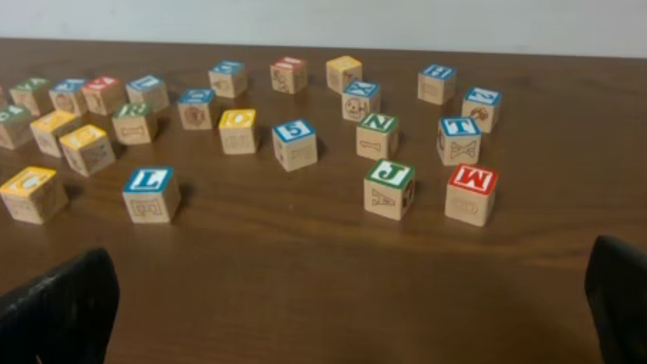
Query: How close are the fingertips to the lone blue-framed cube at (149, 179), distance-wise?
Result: Around 29.5 cm to the lone blue-framed cube at (149, 179).
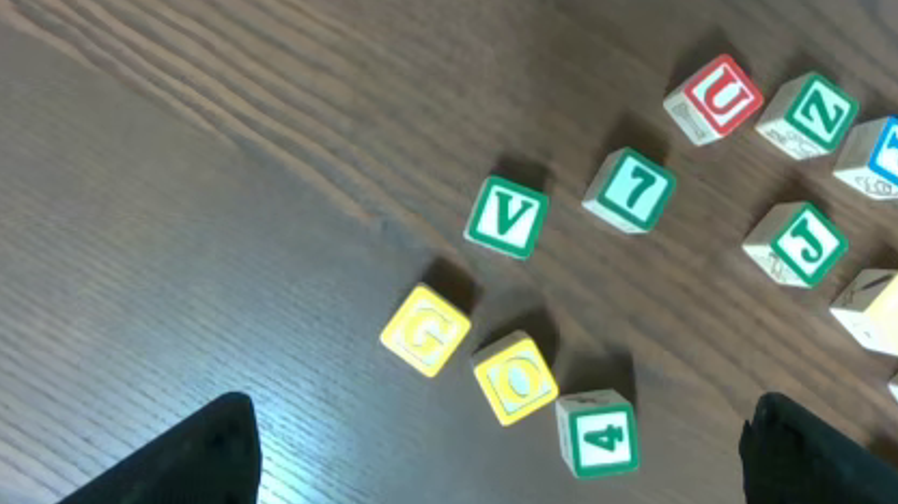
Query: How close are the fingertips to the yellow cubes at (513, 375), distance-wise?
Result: Around 22.1 cm to the yellow cubes at (513, 375).
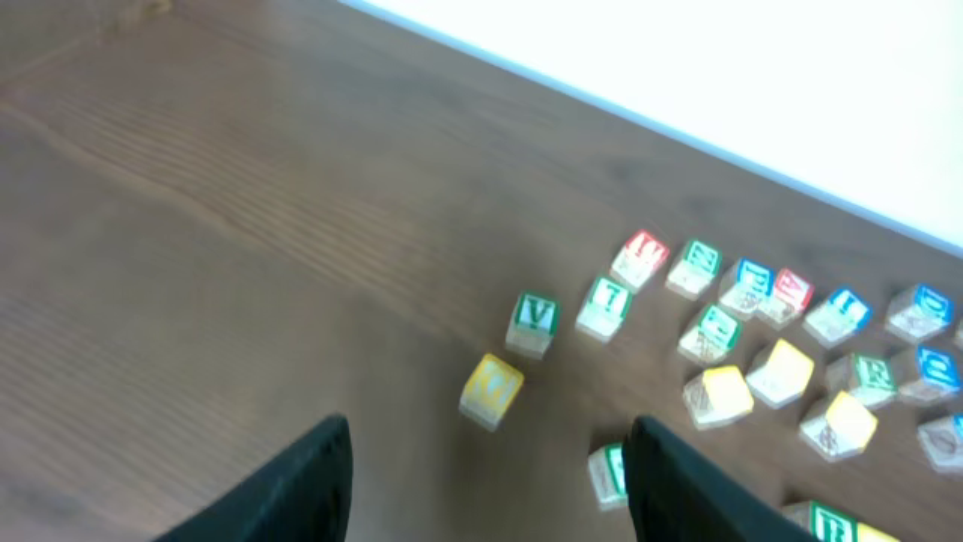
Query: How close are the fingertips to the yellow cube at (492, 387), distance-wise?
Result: Around 22.2 cm to the yellow cube at (492, 387).
